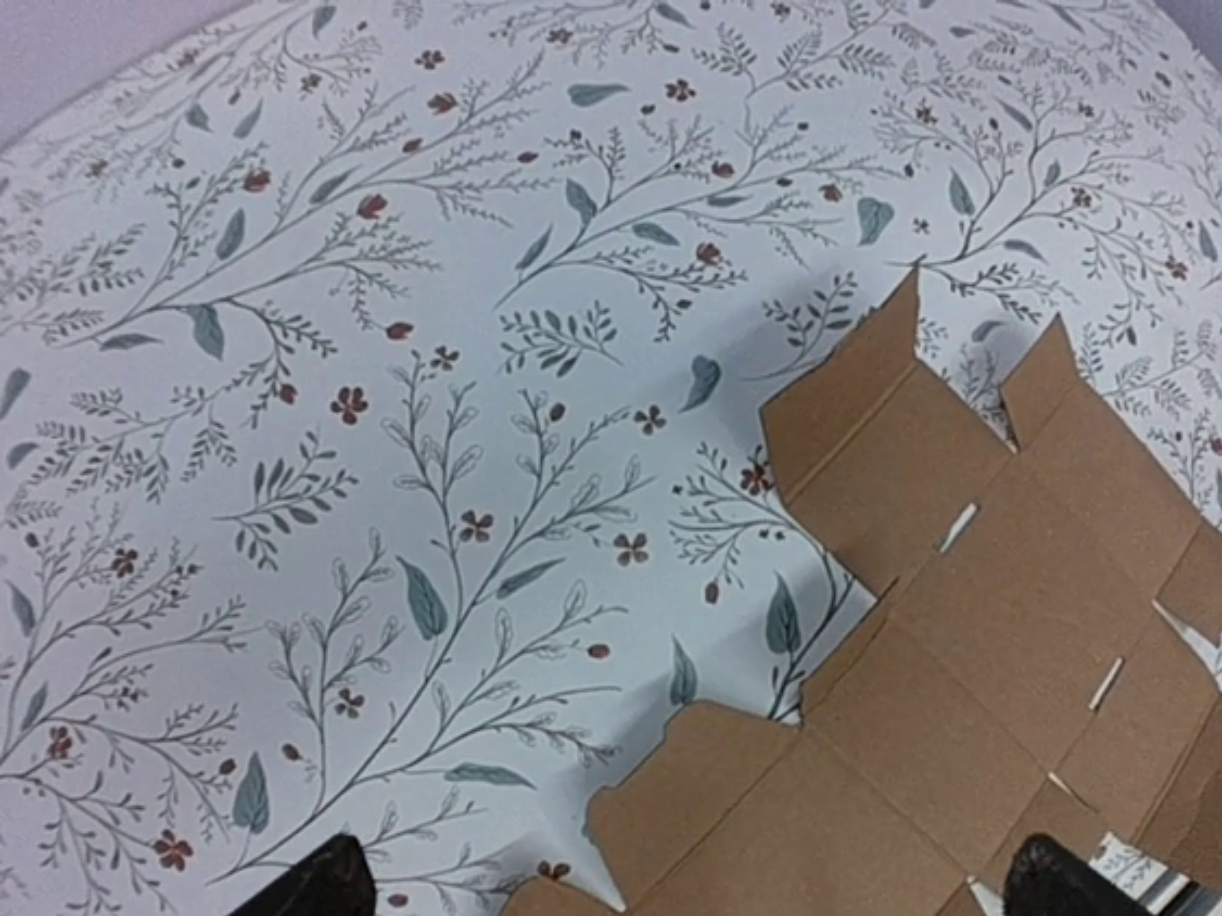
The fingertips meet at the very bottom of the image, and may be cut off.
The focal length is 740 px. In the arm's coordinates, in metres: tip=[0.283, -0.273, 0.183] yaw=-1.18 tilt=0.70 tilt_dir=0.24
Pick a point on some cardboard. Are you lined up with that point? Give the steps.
Cardboard: pixel (1014, 695)
Going straight down, the gripper lands at: (633, 775)
Gap right in the image ≈ 0.163 m
Gap up in the image ≈ 0.025 m
Image right, in the arm's axes = (cos(yaw), sin(yaw)) = (cos(-1.18), sin(-1.18)) = (0.381, -0.925)
Image up, in the arm's axes = (-sin(yaw), cos(yaw)) = (0.925, 0.381)
Move = gap right * image right + gap up * image up = 0.163 * (0.381, -0.925) + 0.025 * (0.925, 0.381) = (0.085, -0.141) m
Target = tip + move = (0.283, -0.273) + (0.085, -0.141) = (0.368, -0.414) m
Distance to move = sqrt(0.085^2 + (-0.141)^2) = 0.165 m
Lined up (within 0.02 m)? 0.165 >= 0.02, so no
